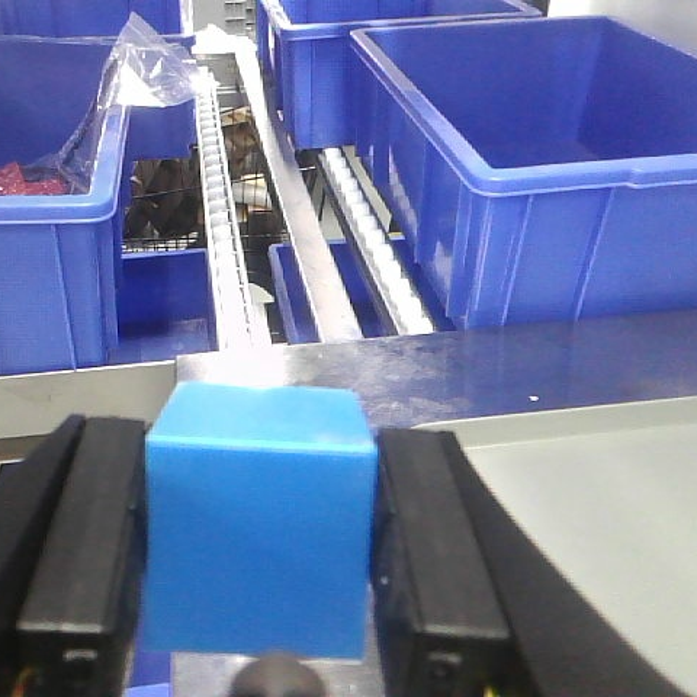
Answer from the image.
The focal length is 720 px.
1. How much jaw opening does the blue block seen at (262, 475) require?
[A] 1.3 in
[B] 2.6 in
A
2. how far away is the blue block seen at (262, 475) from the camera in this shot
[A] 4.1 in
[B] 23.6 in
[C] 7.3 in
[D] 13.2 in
A
